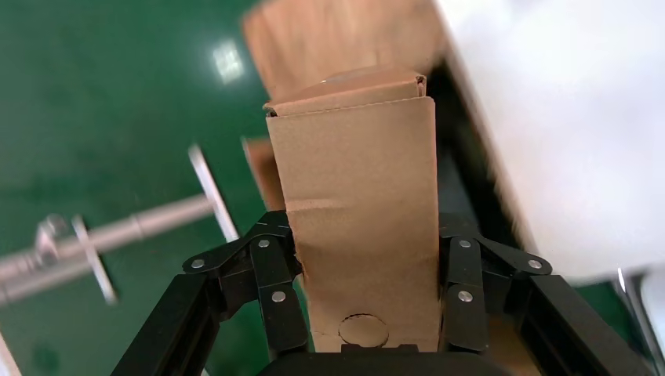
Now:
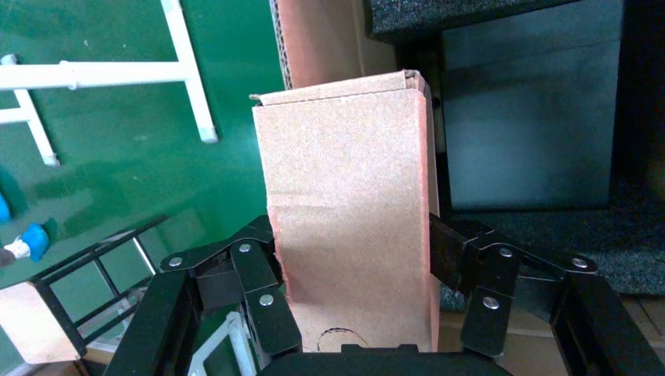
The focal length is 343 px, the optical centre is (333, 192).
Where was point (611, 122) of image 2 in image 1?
[456, 185]
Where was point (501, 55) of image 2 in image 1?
hidden
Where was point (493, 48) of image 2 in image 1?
hidden
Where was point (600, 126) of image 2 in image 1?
[451, 188]
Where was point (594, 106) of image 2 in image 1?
[443, 179]
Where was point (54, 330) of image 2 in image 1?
out of view
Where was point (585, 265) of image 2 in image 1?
on the gripper
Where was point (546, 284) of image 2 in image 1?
on the gripper
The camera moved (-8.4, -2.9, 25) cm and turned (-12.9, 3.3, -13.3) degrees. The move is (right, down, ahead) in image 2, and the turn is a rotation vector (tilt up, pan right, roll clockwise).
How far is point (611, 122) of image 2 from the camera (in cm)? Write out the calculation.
Match in image 1: (456, 185)
Lens distortion: small
With the camera's turn undone = (456, 185) rotated by (12.9, -3.3, 13.3) degrees = (444, 134)
Disparity in x = 444 - 611 = -167 px
Pixels from centre = 444 - 333 = 111 px
Depth = (focal length * move right - pixels from centre * move ahead) / disparity = (343 * (-8.4) - 111 * 25) / (-167) = (-2881.2 - 2775) / (-167) = -5656.2 / (-167) = 33.9 cm
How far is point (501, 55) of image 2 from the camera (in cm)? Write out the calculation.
Match in image 1: hidden, so can't triangulate
Depth by eye ≈ 33.9 cm
